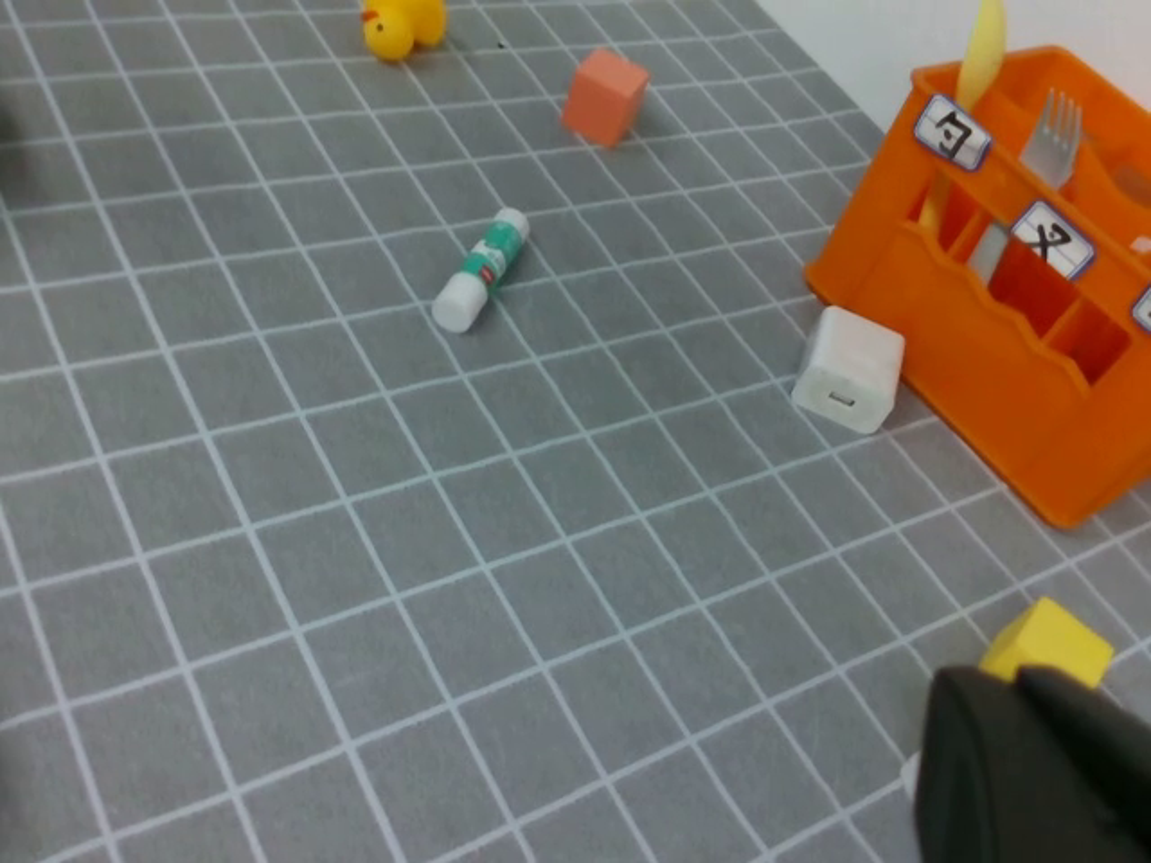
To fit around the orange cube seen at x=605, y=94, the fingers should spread 4cm.
